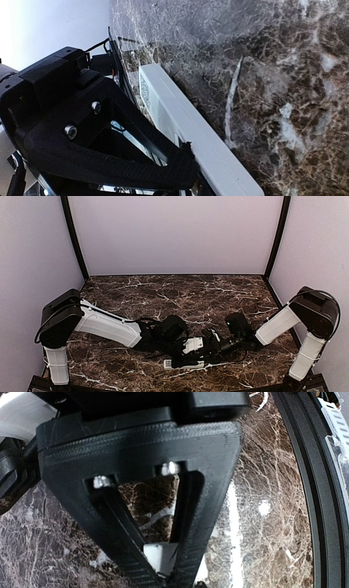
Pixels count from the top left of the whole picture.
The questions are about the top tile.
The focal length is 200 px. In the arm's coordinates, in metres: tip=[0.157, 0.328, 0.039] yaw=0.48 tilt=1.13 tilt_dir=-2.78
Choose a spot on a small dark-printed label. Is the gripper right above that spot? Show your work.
Small dark-printed label: pixel (143, 88)
Where the gripper would land: (231, 172)
Gap right in the image ≈ -0.098 m
Gap up in the image ≈ 0.025 m
Image right, in the arm's axes = (cos(yaw), sin(yaw)) = (cos(0.48), sin(0.48)) = (0.887, 0.462)
Image up, in the arm's axes = (-sin(yaw), cos(yaw)) = (-0.462, 0.887)
Move = gap right × image right + gap up × image up = -0.098 × (0.887, 0.462) + 0.025 × (-0.462, 0.887) = (-0.098, -0.023) m
Goal = tip + move = (0.157, 0.328) + (-0.098, -0.023) = (0.059, 0.305) m
Length of the move = √((-0.098)² + (-0.023)²) = 0.101 m
Lined up (within 0.02 m)? 0.101 ≥ 0.02, so no
